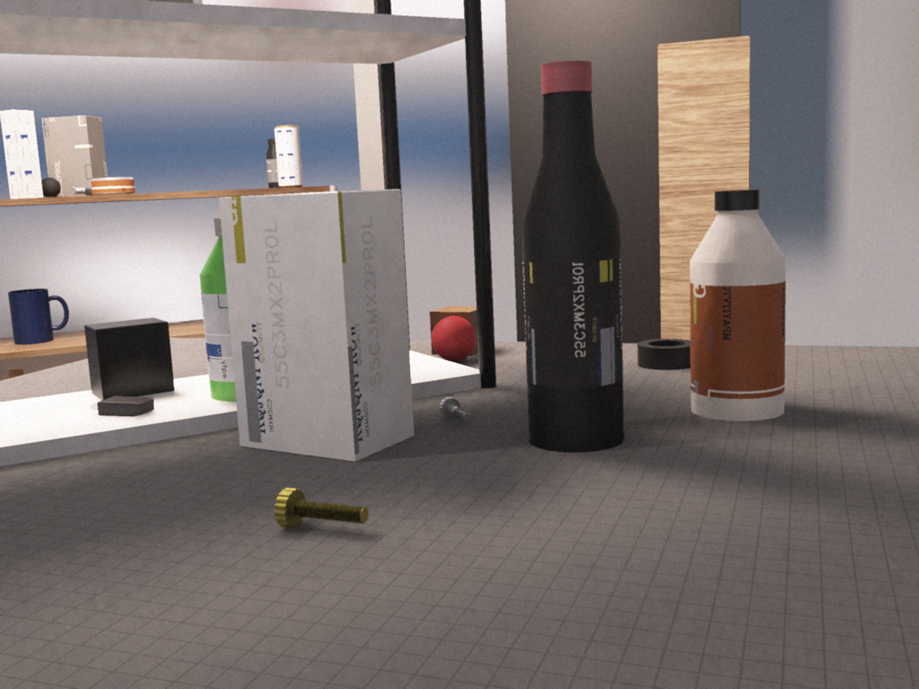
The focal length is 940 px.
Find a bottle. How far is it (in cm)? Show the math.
Pixel: (572, 279)
Edge pixels: (567, 61), (576, 452)
Apparent size = sqrt((576 - 567)^2 + (452 - 61)^2) = 391 px
Real size ≈ 23.1 cm
Depth = focal length * real size / apparent size = 940 * 23.1 / 391 = 55.5 cm
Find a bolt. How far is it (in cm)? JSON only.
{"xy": [452, 409], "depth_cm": 65.8}
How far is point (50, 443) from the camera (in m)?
0.609
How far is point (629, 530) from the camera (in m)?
0.435
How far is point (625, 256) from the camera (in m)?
2.839
